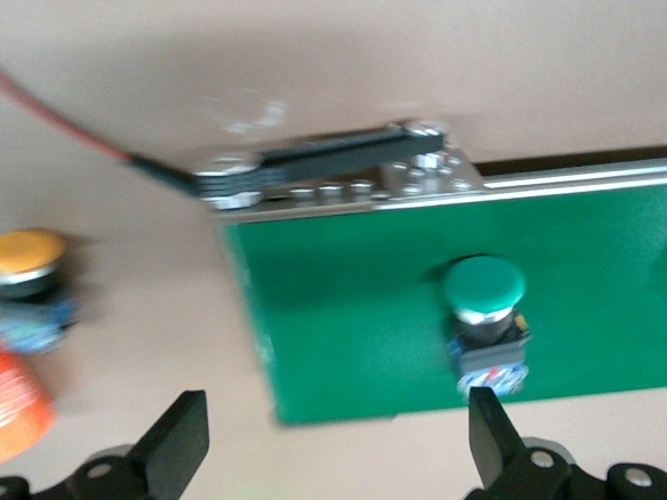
* **gripper-frame in-plane fingertip move to the yellow button @ (x=26, y=249):** left 201 millimetres and up 41 millimetres
* **forward reach from the gripper tips to the orange cylinder:** 154 millimetres
* **the green-capped button @ (x=481, y=283) L/R of the fingertips:** right
* **horizontal and vertical fingertip correction for the orange cylinder:** left 244 millimetres and down 86 millimetres
* **the green-capped button @ (x=481, y=283) along-axis distance ahead of gripper:** 65 millimetres
* **lens-to-yellow button @ (x=26, y=249) distance:** 270 millimetres
